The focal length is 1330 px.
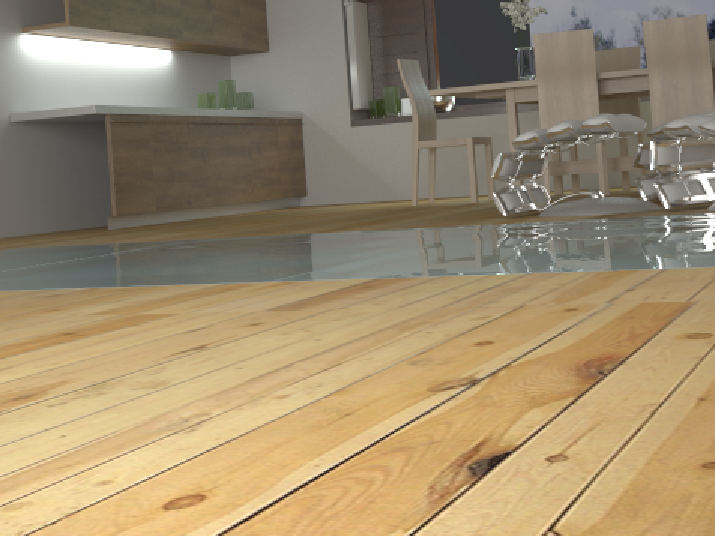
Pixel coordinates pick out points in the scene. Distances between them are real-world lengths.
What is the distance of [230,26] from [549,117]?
11.4 feet

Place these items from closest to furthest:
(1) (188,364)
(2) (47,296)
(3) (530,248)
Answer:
(1) (188,364) → (2) (47,296) → (3) (530,248)

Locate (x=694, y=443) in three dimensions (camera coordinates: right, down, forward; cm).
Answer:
(30, 15, 123)

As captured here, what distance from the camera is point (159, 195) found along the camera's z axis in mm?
8996

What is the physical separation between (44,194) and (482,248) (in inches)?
210

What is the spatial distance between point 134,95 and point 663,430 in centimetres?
900

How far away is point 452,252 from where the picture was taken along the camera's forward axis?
3.99 metres

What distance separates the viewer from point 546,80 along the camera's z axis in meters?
8.15

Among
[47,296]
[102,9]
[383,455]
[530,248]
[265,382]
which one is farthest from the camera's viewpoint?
[102,9]

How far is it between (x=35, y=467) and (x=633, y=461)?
1.82 feet

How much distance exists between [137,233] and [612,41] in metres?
4.88

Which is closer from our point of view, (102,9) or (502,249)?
(502,249)

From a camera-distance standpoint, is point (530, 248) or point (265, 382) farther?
point (530, 248)

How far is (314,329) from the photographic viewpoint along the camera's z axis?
89.5 inches

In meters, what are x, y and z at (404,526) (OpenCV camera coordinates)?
(0.03, 0.19, 1.00)

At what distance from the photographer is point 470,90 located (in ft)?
27.9

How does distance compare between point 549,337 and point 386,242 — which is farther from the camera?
point 386,242

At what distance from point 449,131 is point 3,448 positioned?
31.5 ft

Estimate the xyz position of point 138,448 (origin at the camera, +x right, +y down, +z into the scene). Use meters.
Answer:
(-0.22, 0.18, 1.35)

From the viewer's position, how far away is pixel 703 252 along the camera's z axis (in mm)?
3369

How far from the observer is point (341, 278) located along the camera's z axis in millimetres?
3316

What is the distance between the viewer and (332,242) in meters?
5.06

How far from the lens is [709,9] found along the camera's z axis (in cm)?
1043
